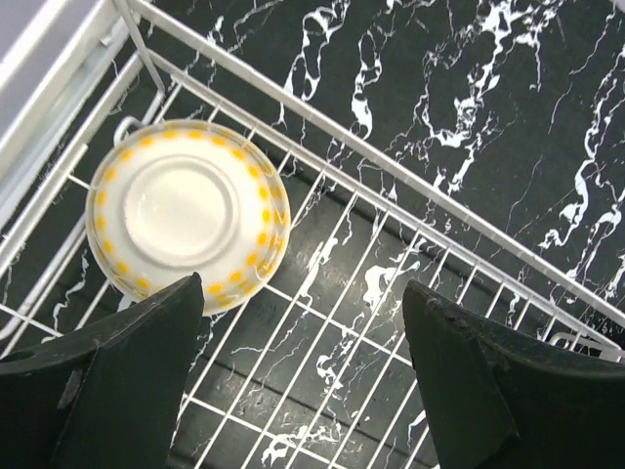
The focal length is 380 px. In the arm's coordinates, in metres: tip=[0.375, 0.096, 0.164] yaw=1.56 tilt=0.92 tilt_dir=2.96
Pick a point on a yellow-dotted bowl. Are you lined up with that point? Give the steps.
Yellow-dotted bowl: pixel (186, 199)
Where the gripper would land if it went straight down: (274, 273)
Error right in the picture ~ -0.047 m
Error up in the picture ~ 0.038 m
Picture right, in the arm's axes = (cos(yaw), sin(yaw)) = (cos(1.56), sin(1.56)) = (0.011, 1.000)
Picture up, in the arm's axes = (-sin(yaw), cos(yaw)) = (-1.000, 0.011)
Move = error right * picture right + error up * picture up = -0.047 * (0.011, 1.000) + 0.038 * (-1.000, 0.011) = (-0.039, -0.047) m
Goal = tip + move = (0.375, 0.096) + (-0.039, -0.047) = (0.336, 0.049) m
Distance to move = sqrt((-0.039)**2 + (-0.047)**2) = 0.061 m
Lined up (within 0.02 m)? 0.061 >= 0.02, so no
